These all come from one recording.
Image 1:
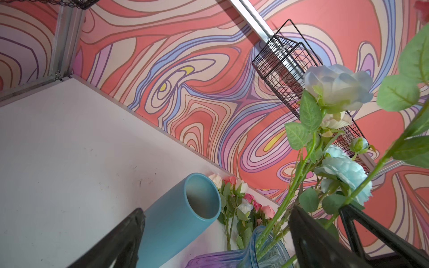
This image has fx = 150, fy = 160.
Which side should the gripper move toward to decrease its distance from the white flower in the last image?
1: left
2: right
2
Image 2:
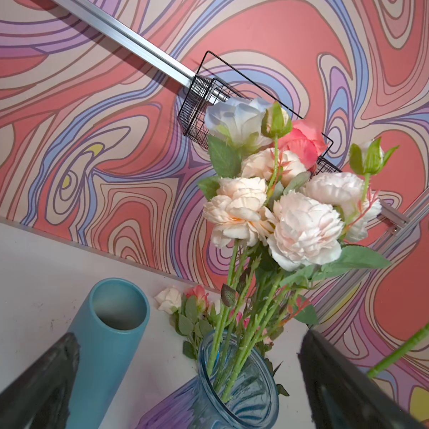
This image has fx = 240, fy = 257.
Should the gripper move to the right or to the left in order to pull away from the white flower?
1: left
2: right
1
